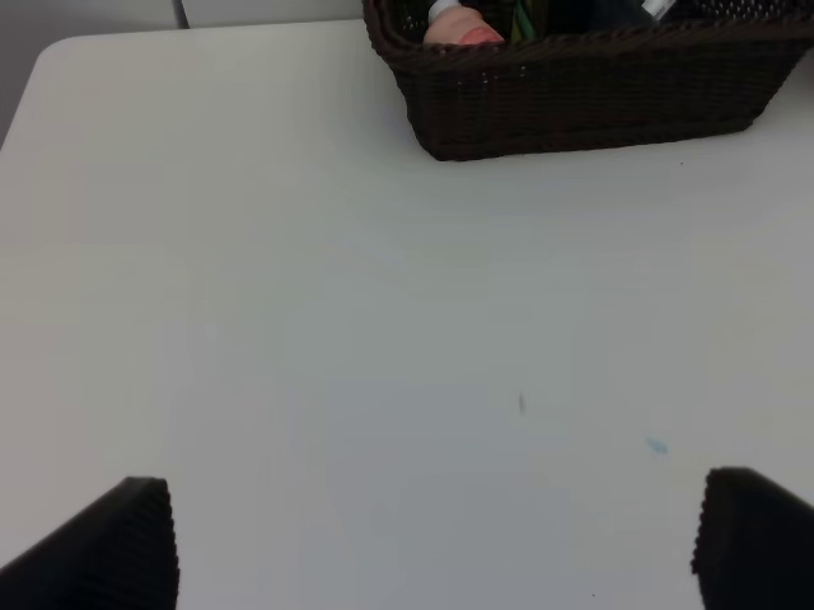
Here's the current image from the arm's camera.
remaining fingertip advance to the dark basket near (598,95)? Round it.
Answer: approximately 38cm
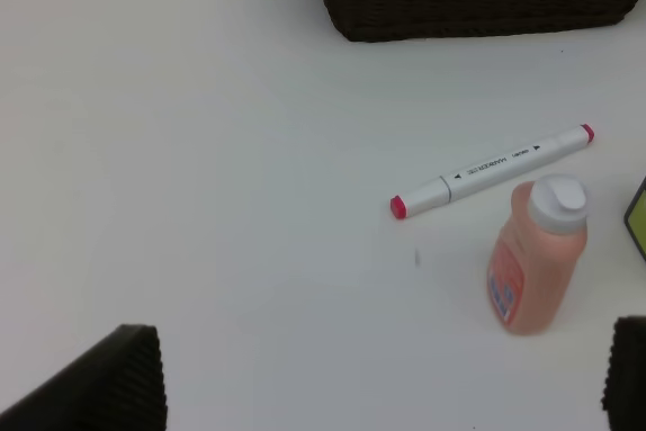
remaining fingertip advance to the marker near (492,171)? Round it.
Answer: approximately 31cm
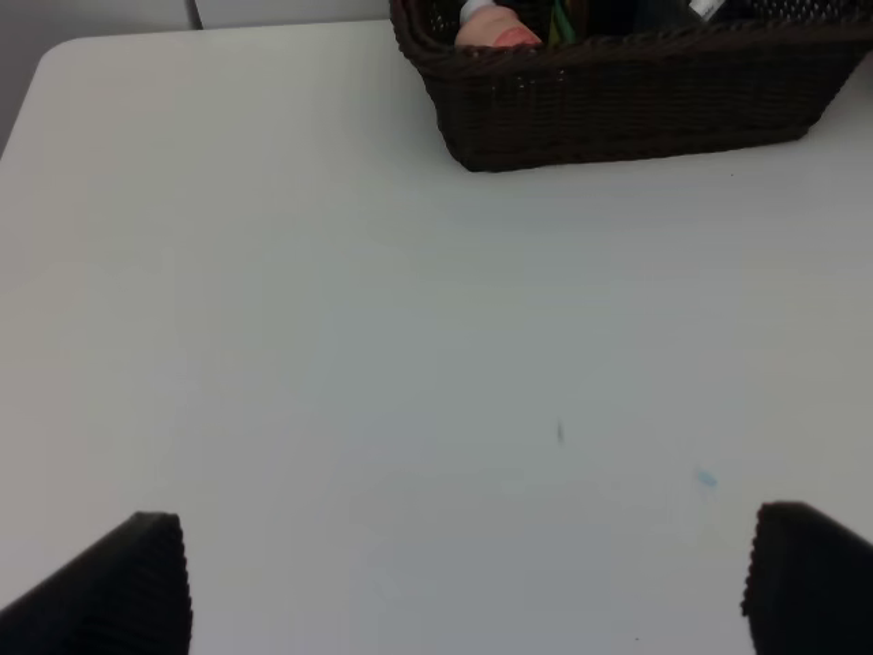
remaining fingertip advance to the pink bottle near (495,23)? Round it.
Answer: approximately 42cm
